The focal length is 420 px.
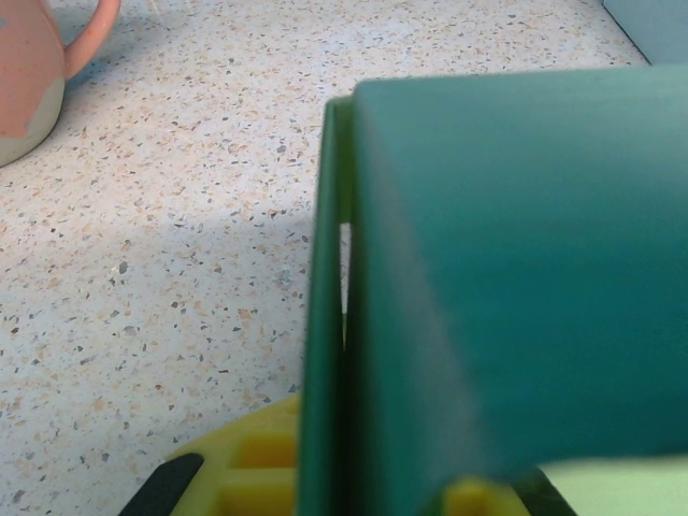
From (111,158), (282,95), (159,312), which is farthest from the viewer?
(282,95)

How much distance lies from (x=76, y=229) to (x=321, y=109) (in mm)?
124

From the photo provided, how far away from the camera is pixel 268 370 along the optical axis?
0.446ft

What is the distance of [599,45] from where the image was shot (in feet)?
0.753

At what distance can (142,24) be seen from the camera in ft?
0.881

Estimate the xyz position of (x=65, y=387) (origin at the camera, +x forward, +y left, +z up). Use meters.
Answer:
(0.136, 0.092, -0.043)

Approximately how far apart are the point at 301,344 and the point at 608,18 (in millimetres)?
263

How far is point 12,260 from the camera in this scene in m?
0.166

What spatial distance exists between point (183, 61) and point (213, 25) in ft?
0.136

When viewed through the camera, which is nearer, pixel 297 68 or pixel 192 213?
pixel 192 213

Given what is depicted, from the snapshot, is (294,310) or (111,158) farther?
(111,158)

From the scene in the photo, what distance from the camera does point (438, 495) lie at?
57 mm

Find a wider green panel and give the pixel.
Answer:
[516, 259]

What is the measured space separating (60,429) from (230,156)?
0.410ft

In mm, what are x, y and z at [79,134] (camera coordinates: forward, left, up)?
(209, 133, 62)

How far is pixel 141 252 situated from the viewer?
0.543ft

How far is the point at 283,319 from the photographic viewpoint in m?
0.146

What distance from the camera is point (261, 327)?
5.69 inches
